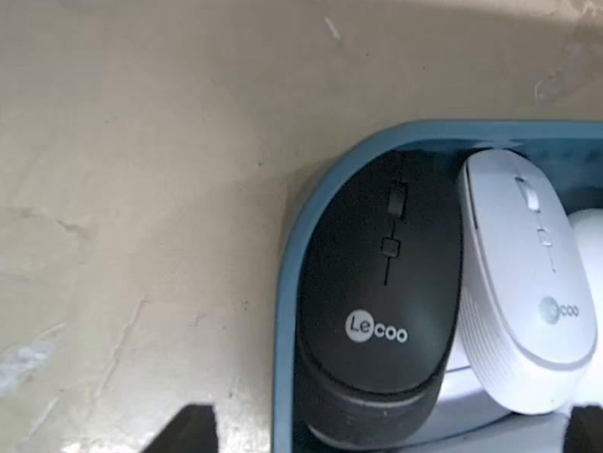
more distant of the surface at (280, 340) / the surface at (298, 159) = surface at (298, 159)
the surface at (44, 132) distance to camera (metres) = 0.191
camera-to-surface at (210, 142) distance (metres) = 0.201
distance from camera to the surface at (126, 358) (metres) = 0.208
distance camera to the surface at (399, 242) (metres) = 0.176
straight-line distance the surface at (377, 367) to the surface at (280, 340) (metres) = 0.040
